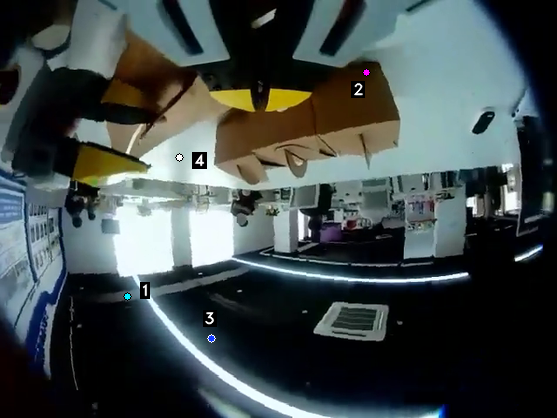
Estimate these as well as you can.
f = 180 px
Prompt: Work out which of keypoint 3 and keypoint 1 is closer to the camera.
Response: Keypoint 3.

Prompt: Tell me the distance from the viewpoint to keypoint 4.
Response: About 1.7 ft.

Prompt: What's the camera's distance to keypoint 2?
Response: About 0.5 ft.

